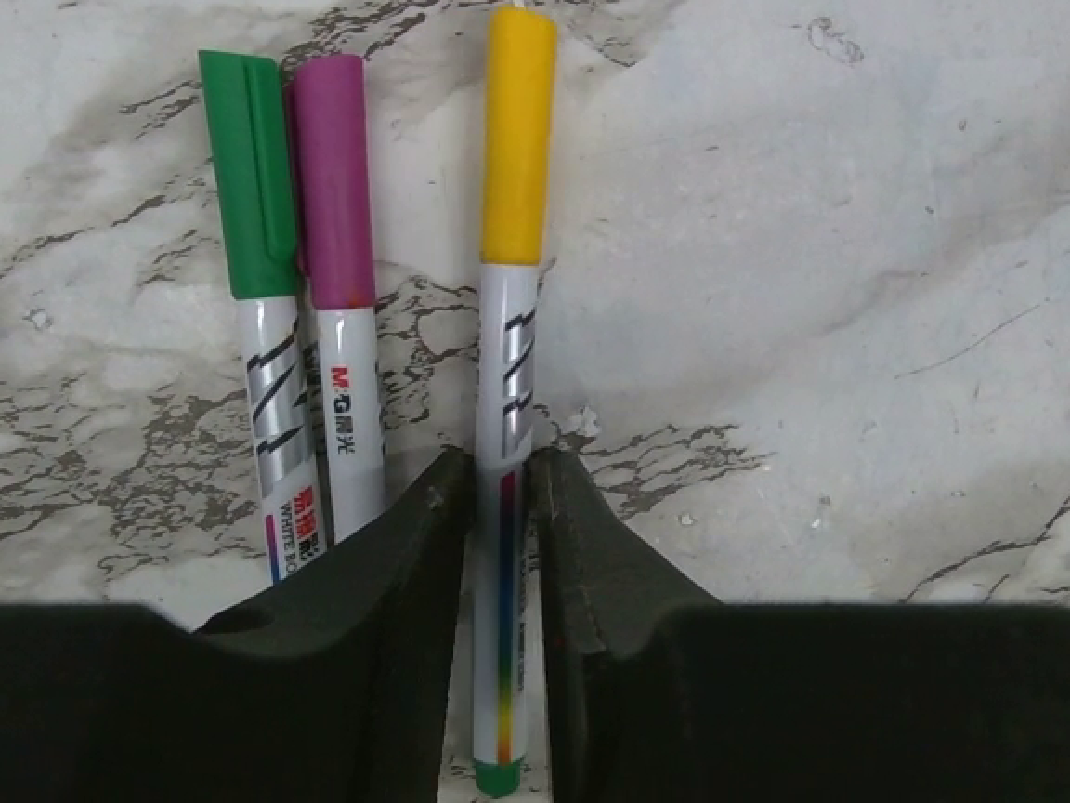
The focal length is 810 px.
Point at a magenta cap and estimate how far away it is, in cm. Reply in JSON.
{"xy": [329, 78], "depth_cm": 13.1}
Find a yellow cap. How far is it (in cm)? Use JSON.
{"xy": [521, 54], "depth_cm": 13.4}
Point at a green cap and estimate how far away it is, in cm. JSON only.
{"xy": [242, 78], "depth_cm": 12.9}
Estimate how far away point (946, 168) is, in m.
0.162
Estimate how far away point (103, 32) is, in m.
0.135
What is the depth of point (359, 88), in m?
0.134
